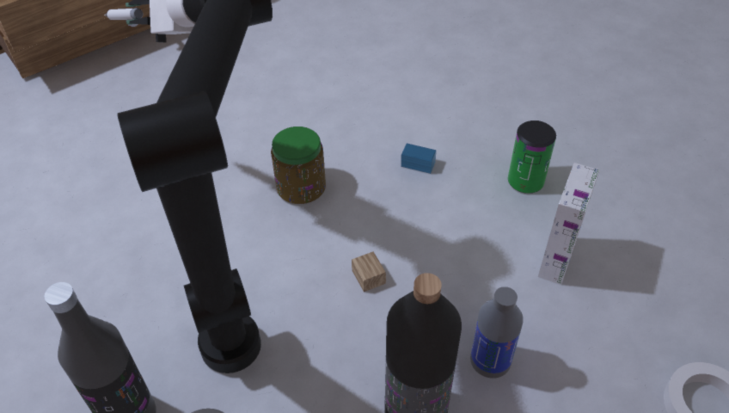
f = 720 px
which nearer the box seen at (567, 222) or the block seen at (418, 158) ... box
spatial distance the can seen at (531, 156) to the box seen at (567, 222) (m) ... 0.20
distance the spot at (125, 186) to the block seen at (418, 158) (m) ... 0.53
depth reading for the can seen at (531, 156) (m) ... 1.22
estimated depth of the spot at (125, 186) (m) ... 1.31
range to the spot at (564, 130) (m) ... 1.40
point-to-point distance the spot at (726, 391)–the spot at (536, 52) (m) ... 0.81
